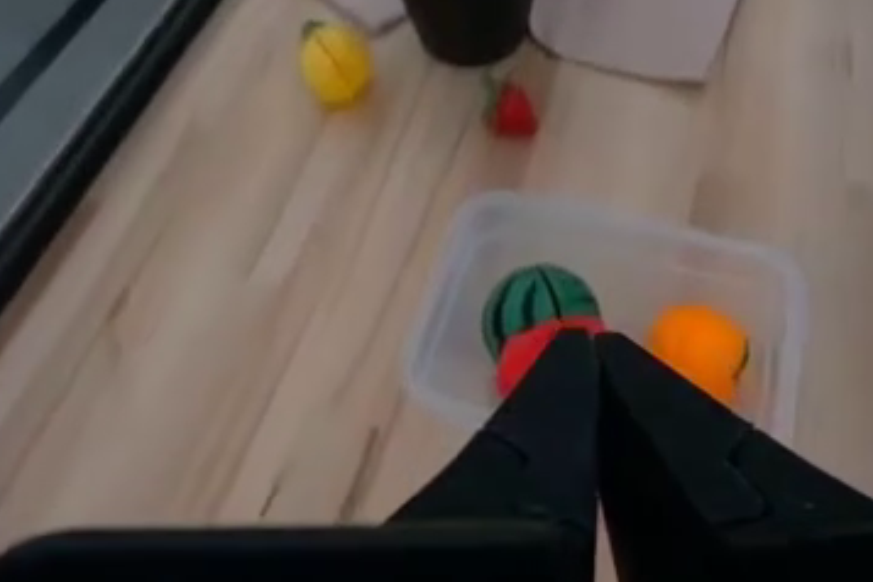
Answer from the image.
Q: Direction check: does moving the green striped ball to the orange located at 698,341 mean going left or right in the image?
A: right
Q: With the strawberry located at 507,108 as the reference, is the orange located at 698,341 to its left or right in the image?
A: right
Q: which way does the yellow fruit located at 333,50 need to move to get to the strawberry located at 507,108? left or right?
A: right
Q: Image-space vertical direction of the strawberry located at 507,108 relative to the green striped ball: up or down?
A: up
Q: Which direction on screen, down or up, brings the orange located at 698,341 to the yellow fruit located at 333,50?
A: up
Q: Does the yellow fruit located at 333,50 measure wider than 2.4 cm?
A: yes
